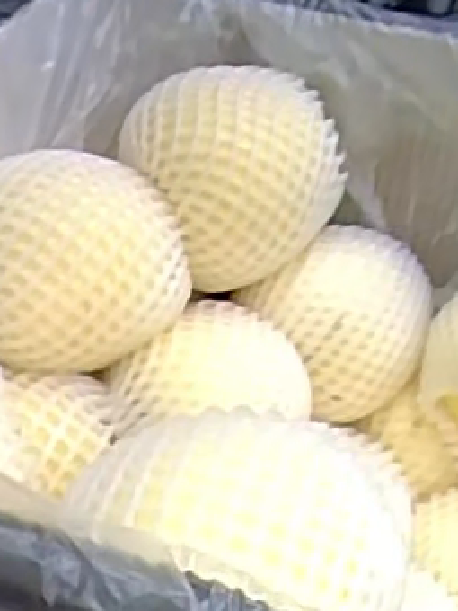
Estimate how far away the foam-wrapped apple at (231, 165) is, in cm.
45.6
